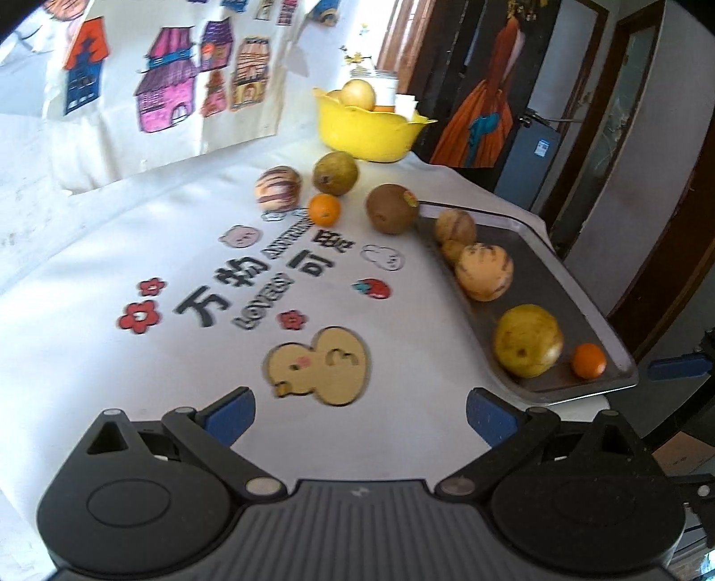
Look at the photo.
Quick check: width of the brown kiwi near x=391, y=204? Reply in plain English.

The real-world width of the brown kiwi near x=391, y=204 is close to 5.4 centimetres.

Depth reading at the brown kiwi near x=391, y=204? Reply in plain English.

The brown kiwi near x=391, y=204 sits 31.6 centimetres from the camera.

